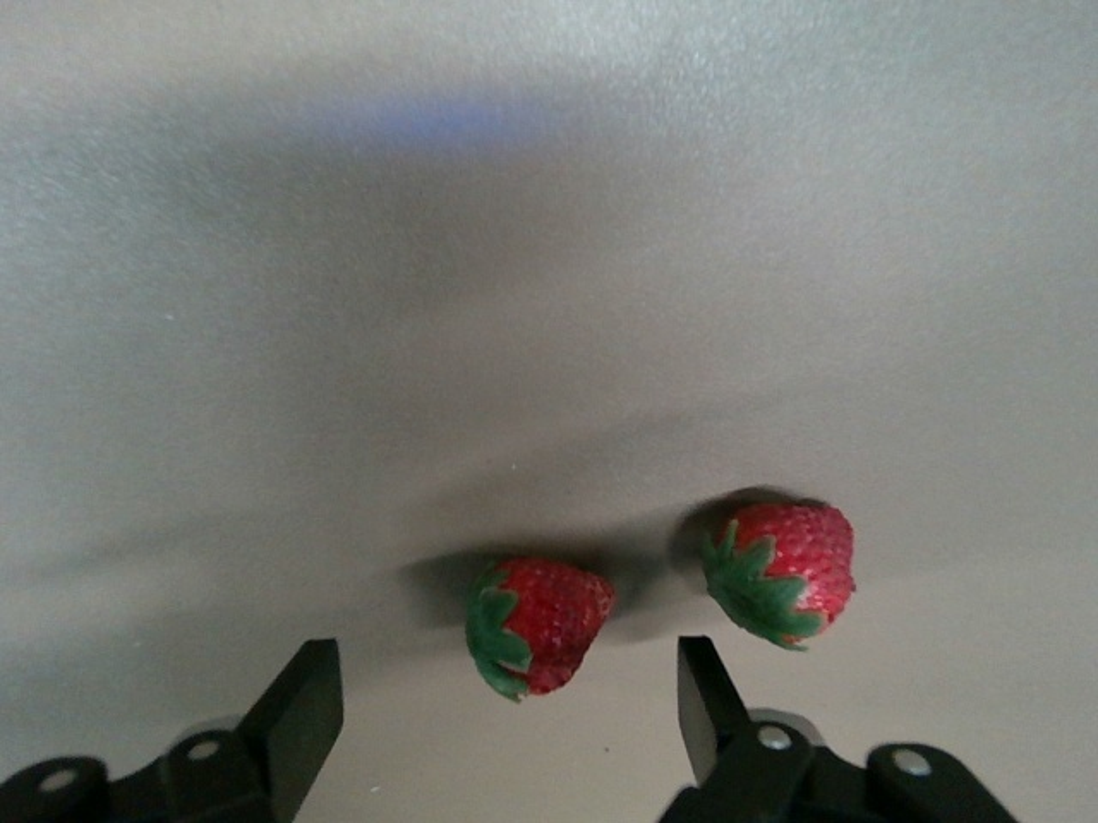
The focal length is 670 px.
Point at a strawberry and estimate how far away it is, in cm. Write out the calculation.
Location: (536, 618)
Edges: (496, 689), (560, 562)
Apparent size = sqrt((560 - 496)**2 + (689 - 562)**2) = 142 px
Real size ~ 3.1 cm
Distance from the camera = focal length * real size / apparent size = 670 * 3.1 / 142 = 14.6 cm
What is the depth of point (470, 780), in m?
0.201
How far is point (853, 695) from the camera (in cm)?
19.1
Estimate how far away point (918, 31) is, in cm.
11.8
